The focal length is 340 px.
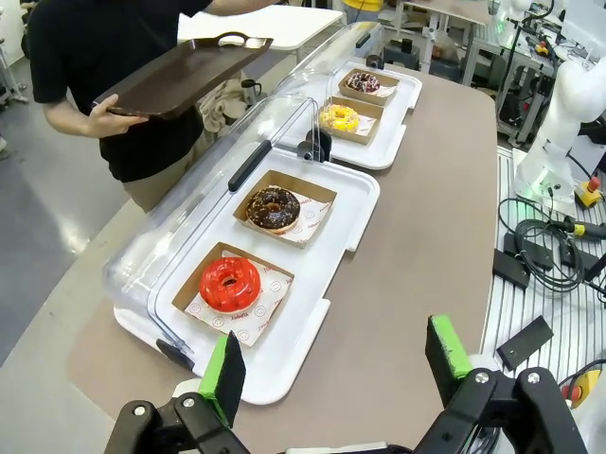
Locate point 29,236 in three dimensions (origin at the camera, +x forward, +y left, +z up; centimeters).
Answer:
(167.2, 170.6, -3.4)

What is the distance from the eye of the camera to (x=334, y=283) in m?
0.53

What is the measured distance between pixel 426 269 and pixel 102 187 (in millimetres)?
2046

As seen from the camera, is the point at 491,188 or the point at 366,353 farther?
the point at 491,188

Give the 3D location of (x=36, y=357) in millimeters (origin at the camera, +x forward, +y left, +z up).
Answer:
(1231, 1293, -613)

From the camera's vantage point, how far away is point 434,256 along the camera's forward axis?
0.56 meters

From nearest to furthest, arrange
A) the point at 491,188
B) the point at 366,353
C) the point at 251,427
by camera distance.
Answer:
the point at 251,427 → the point at 366,353 → the point at 491,188

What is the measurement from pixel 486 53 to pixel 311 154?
288.7 cm

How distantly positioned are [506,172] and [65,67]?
48.33 inches

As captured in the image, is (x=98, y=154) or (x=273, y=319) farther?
(x=98, y=154)

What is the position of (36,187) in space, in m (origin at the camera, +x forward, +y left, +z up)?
(1.931, 1.908, 0.316)

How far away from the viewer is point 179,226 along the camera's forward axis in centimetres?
37.6

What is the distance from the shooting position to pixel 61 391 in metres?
1.15

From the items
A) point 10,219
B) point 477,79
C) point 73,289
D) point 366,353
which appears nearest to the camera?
point 366,353

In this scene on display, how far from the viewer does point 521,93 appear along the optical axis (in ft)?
7.08

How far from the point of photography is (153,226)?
382 millimetres

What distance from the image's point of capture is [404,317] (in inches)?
19.60

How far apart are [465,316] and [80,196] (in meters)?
2.21

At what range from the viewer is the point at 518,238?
2.436 ft

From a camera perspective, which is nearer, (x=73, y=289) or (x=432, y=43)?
(x=73, y=289)

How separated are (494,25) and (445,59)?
518 mm

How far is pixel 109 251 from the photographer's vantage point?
1.62m

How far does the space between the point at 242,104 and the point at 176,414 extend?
1744mm
